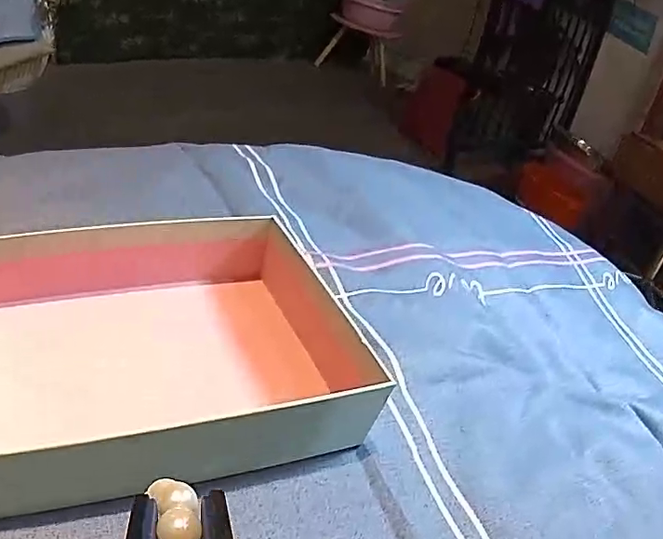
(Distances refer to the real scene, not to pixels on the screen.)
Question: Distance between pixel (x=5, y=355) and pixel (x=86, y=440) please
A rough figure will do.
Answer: about 11 centimeters

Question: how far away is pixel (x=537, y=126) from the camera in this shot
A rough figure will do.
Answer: about 246 centimeters

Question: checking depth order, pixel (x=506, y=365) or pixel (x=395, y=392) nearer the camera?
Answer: pixel (x=395, y=392)

